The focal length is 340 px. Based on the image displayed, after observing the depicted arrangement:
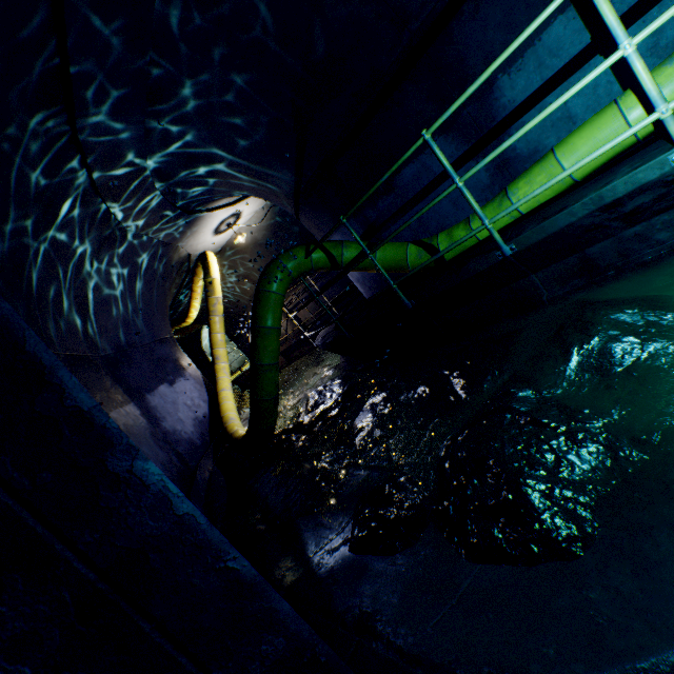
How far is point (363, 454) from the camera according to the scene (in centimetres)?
349

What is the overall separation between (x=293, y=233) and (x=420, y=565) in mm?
11051

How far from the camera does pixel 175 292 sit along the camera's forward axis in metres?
11.6

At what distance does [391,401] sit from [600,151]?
287 centimetres

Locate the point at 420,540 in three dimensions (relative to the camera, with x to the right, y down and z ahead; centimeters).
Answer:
(51, 123, 204)

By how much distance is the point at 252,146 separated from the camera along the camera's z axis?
5156 millimetres

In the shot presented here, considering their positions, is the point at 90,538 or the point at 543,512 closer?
the point at 90,538

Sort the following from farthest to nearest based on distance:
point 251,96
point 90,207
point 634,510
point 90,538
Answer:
point 90,207 > point 251,96 > point 634,510 > point 90,538

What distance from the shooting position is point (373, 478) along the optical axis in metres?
3.05

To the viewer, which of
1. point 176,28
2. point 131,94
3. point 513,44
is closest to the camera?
point 513,44

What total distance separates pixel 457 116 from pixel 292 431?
4766 millimetres

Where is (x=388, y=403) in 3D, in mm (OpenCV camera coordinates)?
(597, 781, 3938)

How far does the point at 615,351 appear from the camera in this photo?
2129 mm

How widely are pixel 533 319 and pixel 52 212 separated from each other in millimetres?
5818

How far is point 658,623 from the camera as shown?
3.50 ft

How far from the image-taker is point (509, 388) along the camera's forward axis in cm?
254

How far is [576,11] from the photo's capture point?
3014 millimetres

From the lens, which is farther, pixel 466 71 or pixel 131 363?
pixel 131 363

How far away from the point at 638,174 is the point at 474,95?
2.12m

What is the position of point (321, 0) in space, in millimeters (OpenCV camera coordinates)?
(-161, -3545, 3551)

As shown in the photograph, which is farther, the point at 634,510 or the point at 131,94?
the point at 131,94

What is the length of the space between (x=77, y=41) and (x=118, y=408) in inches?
169

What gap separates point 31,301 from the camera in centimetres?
397
